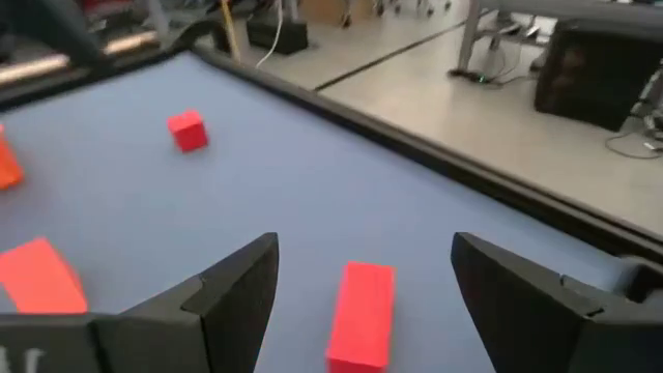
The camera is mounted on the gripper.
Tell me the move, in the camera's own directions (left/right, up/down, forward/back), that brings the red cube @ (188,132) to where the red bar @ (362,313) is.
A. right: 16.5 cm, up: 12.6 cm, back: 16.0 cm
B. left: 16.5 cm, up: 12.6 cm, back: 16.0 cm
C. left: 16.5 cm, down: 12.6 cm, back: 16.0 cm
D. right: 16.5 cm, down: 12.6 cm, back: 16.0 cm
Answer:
D.
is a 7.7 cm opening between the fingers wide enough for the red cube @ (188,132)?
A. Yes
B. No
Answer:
A.
